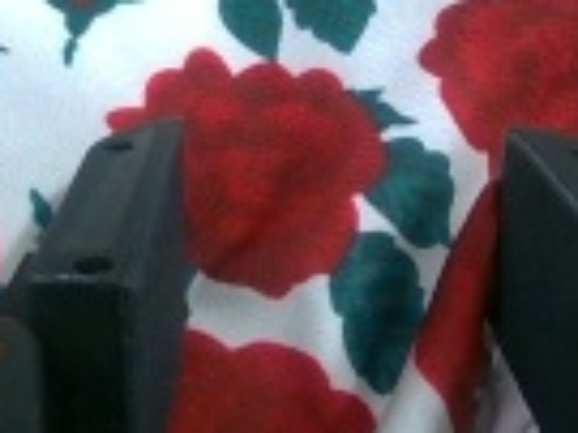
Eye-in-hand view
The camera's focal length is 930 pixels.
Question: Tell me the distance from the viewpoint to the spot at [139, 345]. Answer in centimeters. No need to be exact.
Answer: 7 centimeters

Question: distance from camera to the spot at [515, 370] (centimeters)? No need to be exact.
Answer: 10 centimeters

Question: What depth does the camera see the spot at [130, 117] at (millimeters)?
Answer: 108 millimeters

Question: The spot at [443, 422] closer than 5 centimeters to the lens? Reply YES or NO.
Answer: NO

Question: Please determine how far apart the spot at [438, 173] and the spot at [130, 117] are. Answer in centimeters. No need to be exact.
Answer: 4 centimeters

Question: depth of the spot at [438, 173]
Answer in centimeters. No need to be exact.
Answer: 11 centimeters

